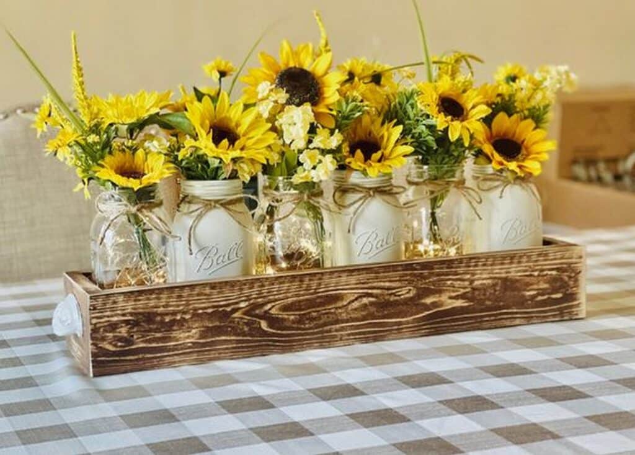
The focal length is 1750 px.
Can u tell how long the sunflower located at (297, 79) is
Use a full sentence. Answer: A ruler laid along the sunflower located at (297, 79) would read about 0.3 ft.
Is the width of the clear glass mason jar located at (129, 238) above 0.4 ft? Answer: no
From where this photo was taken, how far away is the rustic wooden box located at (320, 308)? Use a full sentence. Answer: The rustic wooden box located at (320, 308) appears at a camera distance of 5.6 ft.
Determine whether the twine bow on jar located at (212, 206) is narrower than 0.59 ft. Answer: yes
